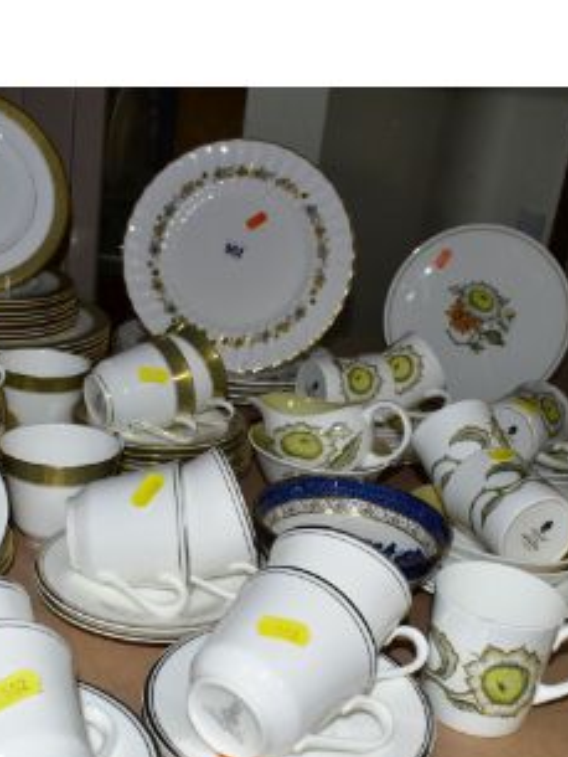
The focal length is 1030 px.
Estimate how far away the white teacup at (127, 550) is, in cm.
86.8
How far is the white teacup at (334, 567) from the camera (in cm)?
74.5
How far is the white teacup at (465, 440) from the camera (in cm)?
105.5
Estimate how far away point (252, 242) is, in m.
1.336
